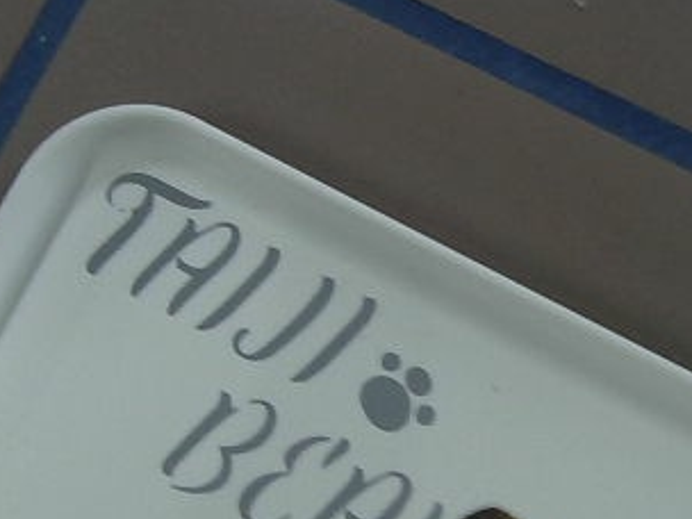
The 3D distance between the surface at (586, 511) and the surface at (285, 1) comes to 16 centimetres.
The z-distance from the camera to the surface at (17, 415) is 28 centimetres.
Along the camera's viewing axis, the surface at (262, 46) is 29 centimetres out.
